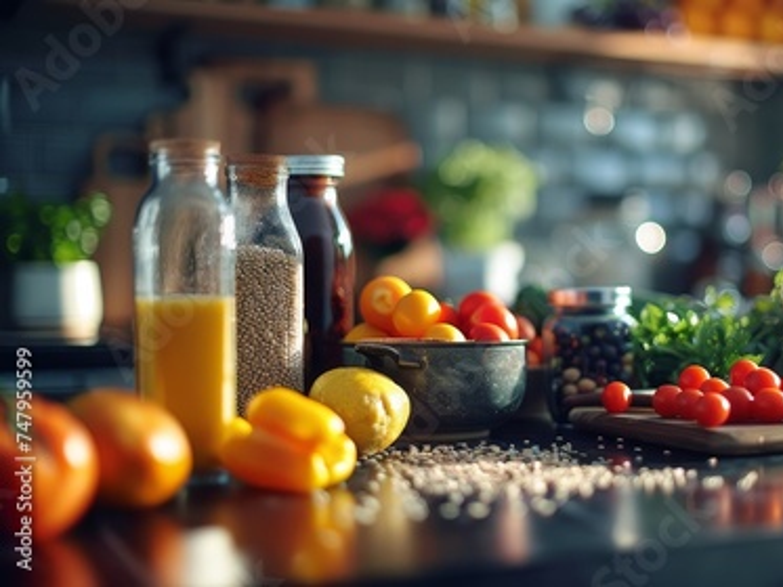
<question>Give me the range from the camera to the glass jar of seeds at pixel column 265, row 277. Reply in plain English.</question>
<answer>Depth: 129 centimetres.</answer>
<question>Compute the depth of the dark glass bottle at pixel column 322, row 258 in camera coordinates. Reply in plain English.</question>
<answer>Maybe 139 centimetres.</answer>
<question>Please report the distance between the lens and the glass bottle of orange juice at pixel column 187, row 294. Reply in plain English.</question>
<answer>The camera is 119 centimetres from the glass bottle of orange juice at pixel column 187, row 294.</answer>
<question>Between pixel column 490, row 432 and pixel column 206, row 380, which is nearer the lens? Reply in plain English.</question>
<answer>That would be pixel column 206, row 380.</answer>
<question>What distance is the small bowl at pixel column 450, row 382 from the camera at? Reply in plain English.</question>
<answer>Somewhere near 134 centimetres.</answer>
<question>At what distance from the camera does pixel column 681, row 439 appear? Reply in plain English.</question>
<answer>The depth is 128 centimetres.</answer>
